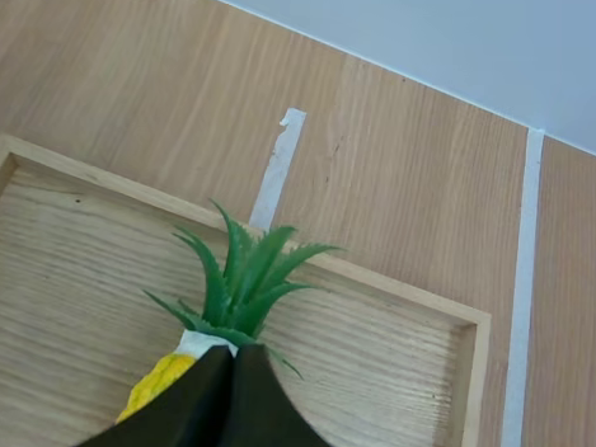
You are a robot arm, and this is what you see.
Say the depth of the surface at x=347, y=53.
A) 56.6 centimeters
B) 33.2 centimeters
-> B)
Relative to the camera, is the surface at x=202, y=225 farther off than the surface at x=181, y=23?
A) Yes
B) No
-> B)
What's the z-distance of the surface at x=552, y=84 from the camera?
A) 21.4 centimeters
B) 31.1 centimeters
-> B)
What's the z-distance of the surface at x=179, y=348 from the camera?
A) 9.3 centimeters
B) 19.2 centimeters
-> B)
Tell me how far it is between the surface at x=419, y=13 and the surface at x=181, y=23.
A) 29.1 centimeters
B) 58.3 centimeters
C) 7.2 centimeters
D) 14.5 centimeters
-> D)
